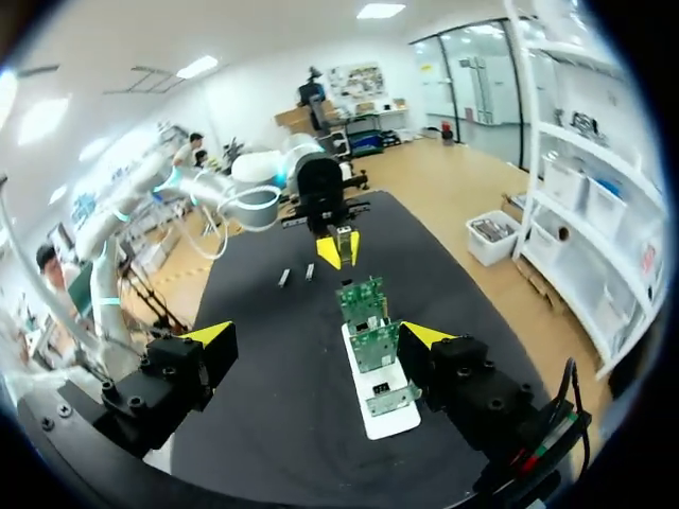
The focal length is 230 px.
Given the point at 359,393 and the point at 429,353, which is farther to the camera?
the point at 359,393

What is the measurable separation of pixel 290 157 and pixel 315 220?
0.175m

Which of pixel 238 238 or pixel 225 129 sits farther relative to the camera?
pixel 225 129

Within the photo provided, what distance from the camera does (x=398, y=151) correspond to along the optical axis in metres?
3.273

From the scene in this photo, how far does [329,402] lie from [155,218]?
458.8 centimetres

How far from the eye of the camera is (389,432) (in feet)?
0.759

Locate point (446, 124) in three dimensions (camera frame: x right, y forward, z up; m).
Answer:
(2.098, 3.049, 2.136)

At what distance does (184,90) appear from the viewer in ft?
8.377

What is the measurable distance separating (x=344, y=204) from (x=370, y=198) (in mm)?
485

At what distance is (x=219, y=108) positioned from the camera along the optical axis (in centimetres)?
289.8

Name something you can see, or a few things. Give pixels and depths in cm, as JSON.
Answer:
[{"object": "stand", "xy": [393, 423], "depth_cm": 24.1}]

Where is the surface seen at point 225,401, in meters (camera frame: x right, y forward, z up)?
(-0.190, 0.320, -0.294)

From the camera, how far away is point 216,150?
3290 millimetres

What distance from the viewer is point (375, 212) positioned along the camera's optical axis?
705mm

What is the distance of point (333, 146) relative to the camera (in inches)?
85.36

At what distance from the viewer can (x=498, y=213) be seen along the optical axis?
1264mm

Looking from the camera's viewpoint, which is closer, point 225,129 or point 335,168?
point 335,168

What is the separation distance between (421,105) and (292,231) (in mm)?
4257
